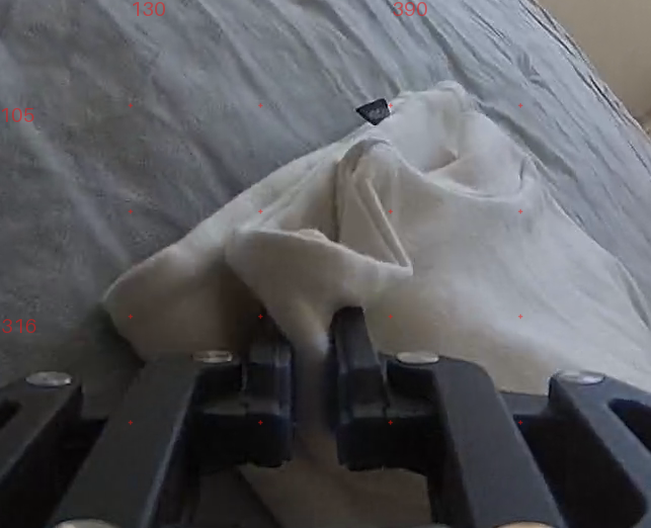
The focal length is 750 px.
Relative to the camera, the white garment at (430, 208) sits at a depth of 180 millimetres.
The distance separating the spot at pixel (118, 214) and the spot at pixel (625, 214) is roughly 628 millimetres.
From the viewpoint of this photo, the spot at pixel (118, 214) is 170 millimetres away.
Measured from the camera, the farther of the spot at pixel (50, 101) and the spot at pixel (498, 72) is the spot at pixel (498, 72).
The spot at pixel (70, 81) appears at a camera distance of 181 millimetres.
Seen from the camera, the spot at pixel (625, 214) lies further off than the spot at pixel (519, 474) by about 624 millimetres.
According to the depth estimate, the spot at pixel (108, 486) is 69 millimetres from the camera.
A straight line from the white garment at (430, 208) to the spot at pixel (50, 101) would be 96 millimetres long.
